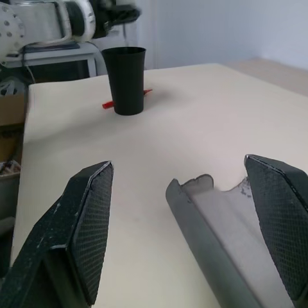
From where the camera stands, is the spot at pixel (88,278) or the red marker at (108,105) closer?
spot at pixel (88,278)
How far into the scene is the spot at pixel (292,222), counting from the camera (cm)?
7
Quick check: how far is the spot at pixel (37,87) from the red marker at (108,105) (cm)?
26
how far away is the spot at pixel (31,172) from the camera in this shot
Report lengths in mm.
339
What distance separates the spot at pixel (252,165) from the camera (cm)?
10
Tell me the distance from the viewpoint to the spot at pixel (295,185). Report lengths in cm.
7
